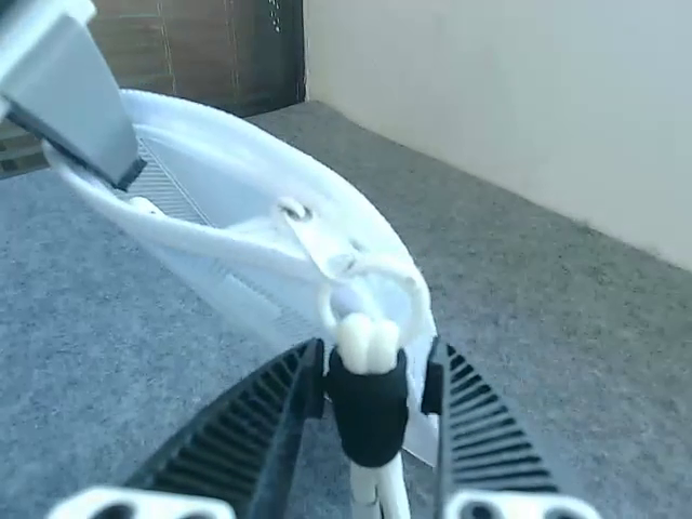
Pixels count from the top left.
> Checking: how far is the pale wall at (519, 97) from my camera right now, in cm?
47.9 cm
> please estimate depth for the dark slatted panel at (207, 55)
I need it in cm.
65.2 cm
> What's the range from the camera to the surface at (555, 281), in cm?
40.3 cm
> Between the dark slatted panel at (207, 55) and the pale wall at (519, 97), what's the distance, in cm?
41.5 cm
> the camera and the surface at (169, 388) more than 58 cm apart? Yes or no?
No
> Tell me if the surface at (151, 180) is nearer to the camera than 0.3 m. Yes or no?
Yes
